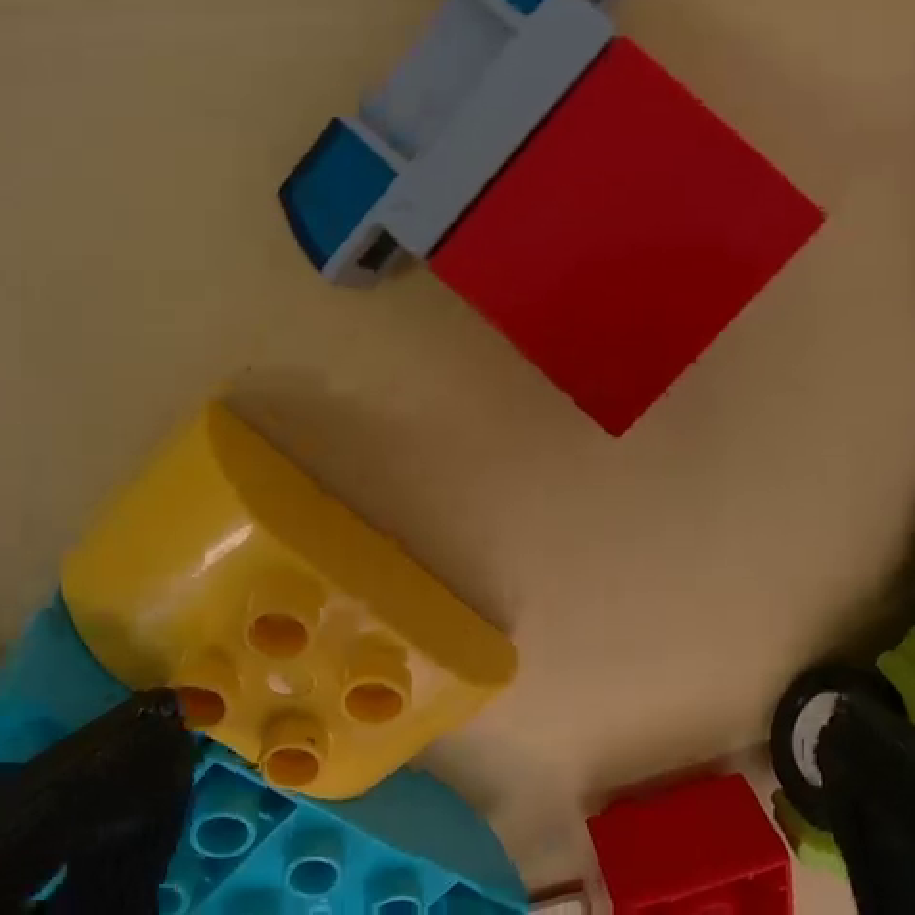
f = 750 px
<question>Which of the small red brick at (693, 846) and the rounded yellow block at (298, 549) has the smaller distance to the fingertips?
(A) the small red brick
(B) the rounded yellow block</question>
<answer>(B) the rounded yellow block</answer>
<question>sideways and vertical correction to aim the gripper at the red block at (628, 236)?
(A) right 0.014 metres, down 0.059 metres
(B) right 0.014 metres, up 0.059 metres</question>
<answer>(B) right 0.014 metres, up 0.059 metres</answer>
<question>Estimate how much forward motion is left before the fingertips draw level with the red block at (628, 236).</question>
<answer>0.016 metres</answer>
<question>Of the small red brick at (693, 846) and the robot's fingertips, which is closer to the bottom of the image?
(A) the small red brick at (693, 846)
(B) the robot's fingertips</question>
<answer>(A) the small red brick at (693, 846)</answer>
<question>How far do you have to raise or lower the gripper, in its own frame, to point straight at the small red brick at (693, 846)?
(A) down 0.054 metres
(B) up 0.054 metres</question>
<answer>(A) down 0.054 metres</answer>
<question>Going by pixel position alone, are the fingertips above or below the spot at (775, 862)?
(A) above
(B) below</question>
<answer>(A) above</answer>
